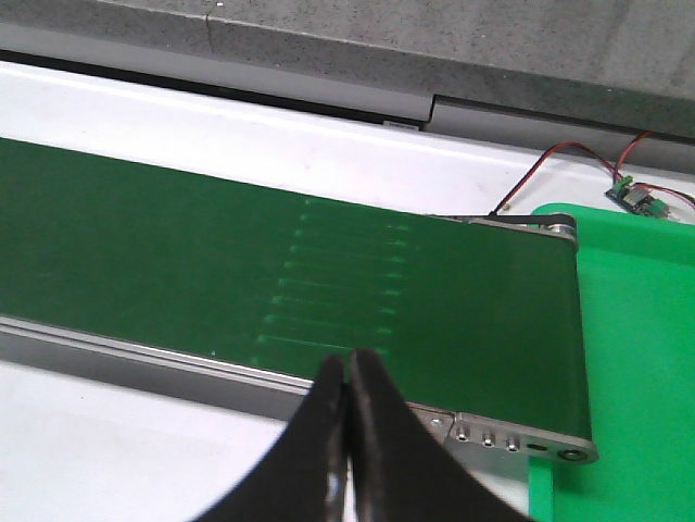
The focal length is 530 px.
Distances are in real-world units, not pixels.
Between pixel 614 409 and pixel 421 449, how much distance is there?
362 mm

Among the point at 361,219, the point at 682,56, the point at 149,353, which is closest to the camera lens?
the point at 149,353

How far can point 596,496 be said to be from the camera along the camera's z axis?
341 millimetres

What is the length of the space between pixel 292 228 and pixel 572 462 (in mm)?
228

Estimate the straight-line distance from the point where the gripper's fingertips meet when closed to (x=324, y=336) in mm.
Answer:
216

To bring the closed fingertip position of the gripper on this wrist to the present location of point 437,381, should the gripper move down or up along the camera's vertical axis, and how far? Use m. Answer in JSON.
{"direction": "down", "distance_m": 0.046}

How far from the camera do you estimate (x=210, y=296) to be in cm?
34.4

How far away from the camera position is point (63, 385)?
1.222ft

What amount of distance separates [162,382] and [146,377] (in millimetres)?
11

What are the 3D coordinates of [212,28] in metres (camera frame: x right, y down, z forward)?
(-0.125, -0.209, 0.513)

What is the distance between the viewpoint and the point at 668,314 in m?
0.433

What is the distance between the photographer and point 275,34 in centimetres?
50.4

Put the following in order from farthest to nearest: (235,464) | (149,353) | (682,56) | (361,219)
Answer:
(682,56) > (361,219) > (235,464) > (149,353)

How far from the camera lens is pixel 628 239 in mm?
462

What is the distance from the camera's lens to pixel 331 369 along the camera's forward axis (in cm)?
10.2

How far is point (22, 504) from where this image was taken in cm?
32.3

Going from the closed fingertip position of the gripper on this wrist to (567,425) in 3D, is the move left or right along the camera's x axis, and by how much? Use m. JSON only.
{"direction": "right", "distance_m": 0.122}

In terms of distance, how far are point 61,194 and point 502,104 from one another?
38.8 cm

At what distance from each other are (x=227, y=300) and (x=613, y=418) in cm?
27.6

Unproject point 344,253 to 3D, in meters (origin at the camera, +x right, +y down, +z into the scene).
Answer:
(0.001, 0.004, 0.372)

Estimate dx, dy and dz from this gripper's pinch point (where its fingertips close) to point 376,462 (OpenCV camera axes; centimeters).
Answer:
(0.1, -0.3, -4.3)

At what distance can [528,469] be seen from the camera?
0.326 meters

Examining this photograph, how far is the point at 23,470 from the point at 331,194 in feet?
1.033

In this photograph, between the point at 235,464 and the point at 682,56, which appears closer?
the point at 235,464

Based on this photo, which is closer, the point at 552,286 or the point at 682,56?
the point at 552,286

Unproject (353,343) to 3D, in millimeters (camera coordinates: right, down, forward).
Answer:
(6, 58, 330)
